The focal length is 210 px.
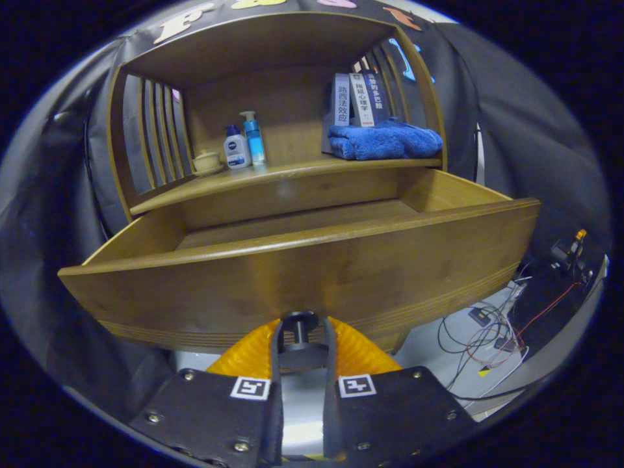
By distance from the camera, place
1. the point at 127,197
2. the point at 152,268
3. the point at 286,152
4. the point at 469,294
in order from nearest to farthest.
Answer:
the point at 152,268, the point at 469,294, the point at 127,197, the point at 286,152

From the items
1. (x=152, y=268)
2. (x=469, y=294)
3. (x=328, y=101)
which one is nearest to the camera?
(x=152, y=268)

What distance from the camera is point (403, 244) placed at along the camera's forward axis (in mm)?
132

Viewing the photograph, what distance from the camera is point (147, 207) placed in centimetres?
29.4

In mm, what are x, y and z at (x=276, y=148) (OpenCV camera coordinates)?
(-114, -322, 641)

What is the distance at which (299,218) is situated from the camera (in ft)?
1.44

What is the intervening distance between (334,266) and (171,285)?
11.7 cm

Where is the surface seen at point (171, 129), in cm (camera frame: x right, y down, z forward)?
(-40.1, -35.6, 44.3)

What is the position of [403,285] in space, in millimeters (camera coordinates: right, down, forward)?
(70, 44, 148)

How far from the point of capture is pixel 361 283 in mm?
141

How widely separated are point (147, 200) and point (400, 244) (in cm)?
43.0

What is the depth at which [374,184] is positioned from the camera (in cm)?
45.3

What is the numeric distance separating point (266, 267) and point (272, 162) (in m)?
0.55

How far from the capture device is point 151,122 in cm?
34.7

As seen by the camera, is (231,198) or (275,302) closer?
(275,302)

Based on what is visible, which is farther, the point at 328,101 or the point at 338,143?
the point at 328,101

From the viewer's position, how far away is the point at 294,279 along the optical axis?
5.20 inches

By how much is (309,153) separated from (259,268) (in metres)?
0.64

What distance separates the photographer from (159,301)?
0.13 meters

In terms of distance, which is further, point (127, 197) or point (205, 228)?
point (205, 228)

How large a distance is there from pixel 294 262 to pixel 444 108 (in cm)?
109.9

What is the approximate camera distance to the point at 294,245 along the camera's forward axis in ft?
0.40

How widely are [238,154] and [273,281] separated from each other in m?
0.54
